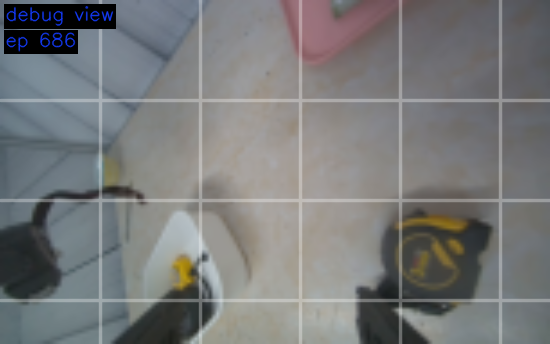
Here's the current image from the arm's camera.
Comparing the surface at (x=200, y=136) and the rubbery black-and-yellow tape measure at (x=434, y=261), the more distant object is the surface at (x=200, y=136).
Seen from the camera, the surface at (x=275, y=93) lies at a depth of 263 mm.
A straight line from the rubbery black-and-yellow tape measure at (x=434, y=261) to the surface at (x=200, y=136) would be 371 mm long.
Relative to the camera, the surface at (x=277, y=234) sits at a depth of 270 mm.
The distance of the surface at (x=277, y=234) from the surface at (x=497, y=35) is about 263 mm.
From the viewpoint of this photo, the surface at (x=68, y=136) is 634 mm away.
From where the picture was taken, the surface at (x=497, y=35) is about 143 mm away.
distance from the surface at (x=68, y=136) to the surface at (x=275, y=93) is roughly 770 mm
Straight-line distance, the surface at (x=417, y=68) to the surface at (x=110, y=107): 727 mm.
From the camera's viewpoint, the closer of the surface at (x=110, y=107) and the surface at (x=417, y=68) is the surface at (x=417, y=68).
